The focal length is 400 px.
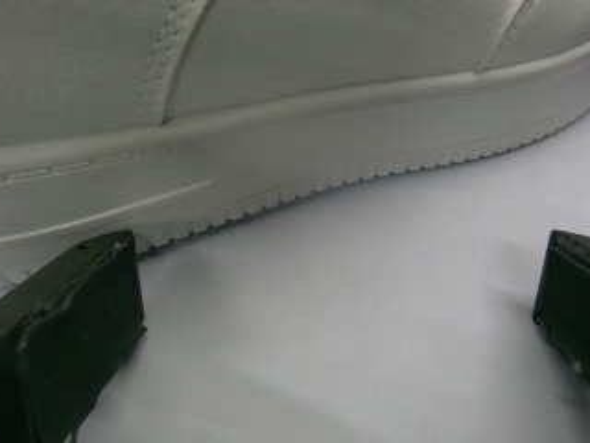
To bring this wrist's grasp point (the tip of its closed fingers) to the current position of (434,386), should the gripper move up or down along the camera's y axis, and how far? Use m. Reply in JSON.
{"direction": "down", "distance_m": 0.030}

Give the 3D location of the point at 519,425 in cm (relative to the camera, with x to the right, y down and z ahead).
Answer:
(4.7, 4.3, 8.3)

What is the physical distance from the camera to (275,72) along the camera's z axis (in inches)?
3.10

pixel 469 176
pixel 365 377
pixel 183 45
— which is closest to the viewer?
pixel 183 45

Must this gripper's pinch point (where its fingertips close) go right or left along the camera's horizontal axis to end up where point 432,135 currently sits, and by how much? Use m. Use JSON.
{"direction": "right", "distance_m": 0.027}

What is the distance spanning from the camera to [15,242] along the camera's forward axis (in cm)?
8.4

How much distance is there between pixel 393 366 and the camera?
0.091 m

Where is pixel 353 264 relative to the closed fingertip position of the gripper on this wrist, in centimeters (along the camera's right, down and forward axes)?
(0.5, 0.5, -0.5)

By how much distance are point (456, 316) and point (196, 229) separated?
0.069 metres

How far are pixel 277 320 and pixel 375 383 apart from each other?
0.027 meters

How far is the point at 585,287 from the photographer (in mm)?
71

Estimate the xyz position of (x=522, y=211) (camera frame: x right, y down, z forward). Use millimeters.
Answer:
(68, -3, 117)

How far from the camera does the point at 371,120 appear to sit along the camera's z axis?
0.098 m

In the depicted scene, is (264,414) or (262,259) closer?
(264,414)

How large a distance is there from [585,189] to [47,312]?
0.143 m

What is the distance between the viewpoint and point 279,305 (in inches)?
3.94

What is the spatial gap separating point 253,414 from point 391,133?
75 mm

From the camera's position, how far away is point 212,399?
87 millimetres

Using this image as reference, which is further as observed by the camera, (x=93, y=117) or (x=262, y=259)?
(x=262, y=259)

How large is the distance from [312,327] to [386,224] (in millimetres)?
38

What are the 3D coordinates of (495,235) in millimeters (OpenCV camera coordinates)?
(57, 4, 112)

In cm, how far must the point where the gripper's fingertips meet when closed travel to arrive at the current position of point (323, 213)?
1.0

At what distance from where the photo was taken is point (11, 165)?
0.073m

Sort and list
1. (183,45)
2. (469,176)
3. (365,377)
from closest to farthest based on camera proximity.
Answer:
1. (183,45)
2. (365,377)
3. (469,176)

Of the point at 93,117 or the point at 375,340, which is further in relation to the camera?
the point at 375,340

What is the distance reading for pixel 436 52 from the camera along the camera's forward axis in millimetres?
90
